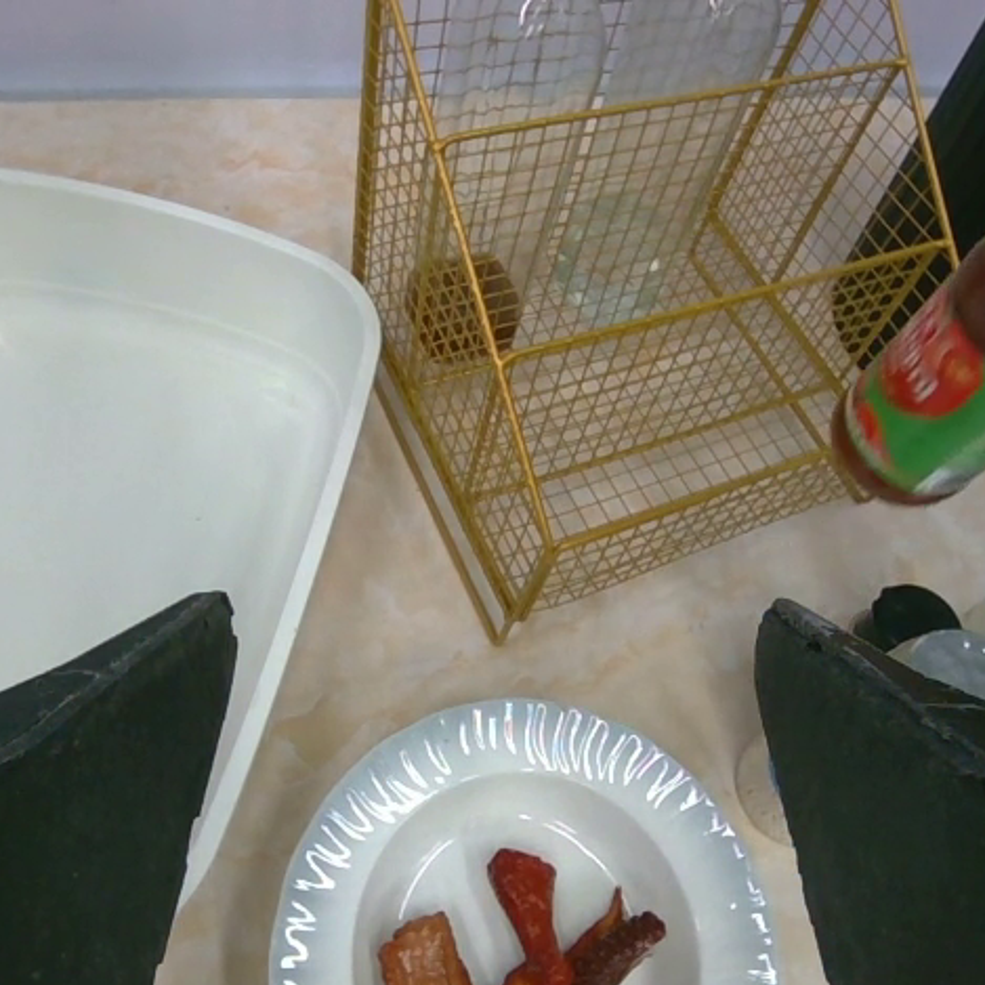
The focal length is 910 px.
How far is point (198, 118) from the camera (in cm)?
62.7
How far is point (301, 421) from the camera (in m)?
0.508
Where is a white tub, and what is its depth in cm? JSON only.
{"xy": [9, 435], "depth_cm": 47.9}
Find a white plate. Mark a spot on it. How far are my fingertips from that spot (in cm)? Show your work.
Where the fingertips would meet: at (485, 622), depth ≈ 14.9 cm
White plate: at (524, 776), depth ≈ 40.9 cm
Ahead = object depth − fingertip depth = 40.9 − 14.9 = 26.0 cm
Right of the fingertips ≈ 1.7 cm
Down from the fingertips ≈ 10.3 cm
Total distance = √(ahead² + right² + down²) = √(26.0² + 1.7² + 10.3²) = 28.0 cm
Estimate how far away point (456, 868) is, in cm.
40.4
